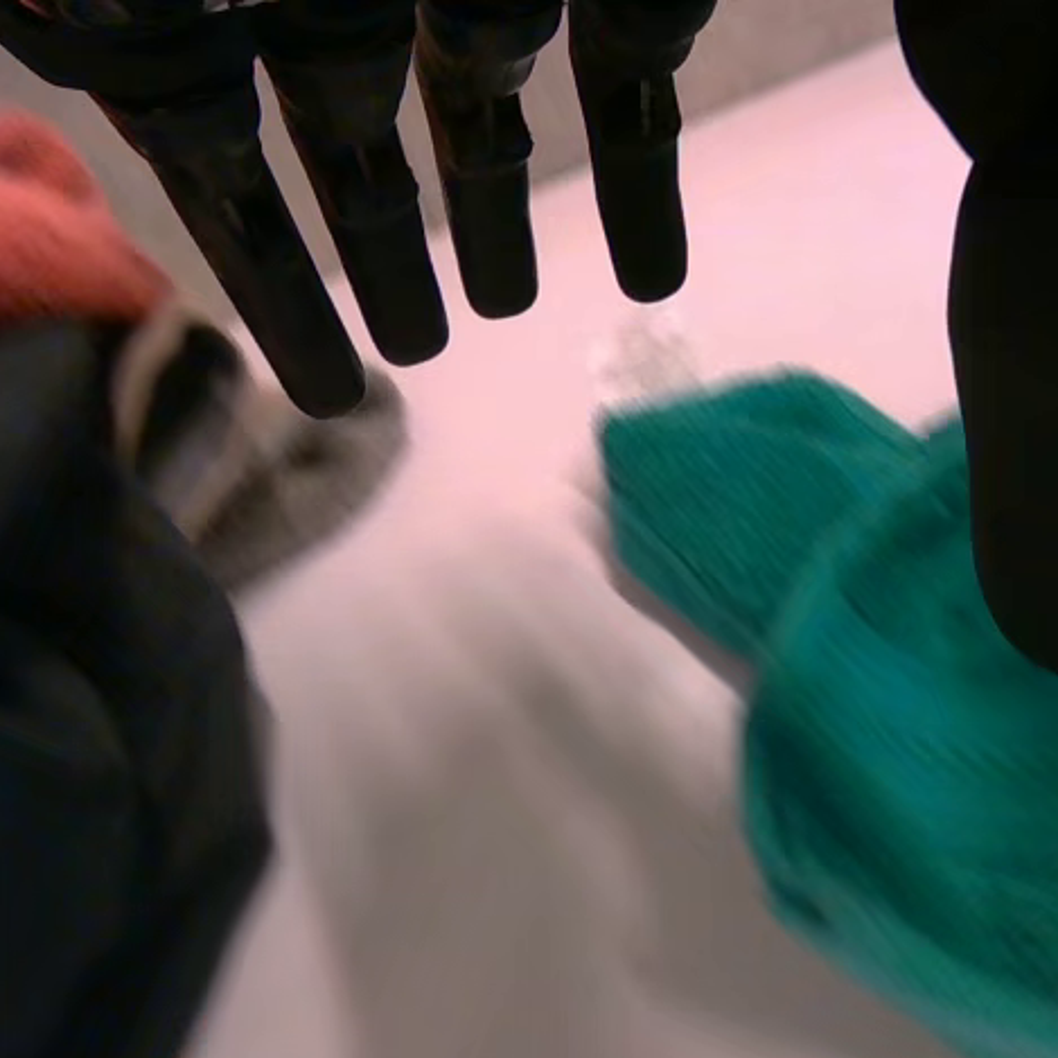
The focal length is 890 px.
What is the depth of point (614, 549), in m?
0.290
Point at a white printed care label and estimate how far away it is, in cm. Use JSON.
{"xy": [644, 366], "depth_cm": 39.2}
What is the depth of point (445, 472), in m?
0.361
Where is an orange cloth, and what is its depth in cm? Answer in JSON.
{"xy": [21, 242], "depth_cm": 23.1}
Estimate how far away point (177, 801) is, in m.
0.201
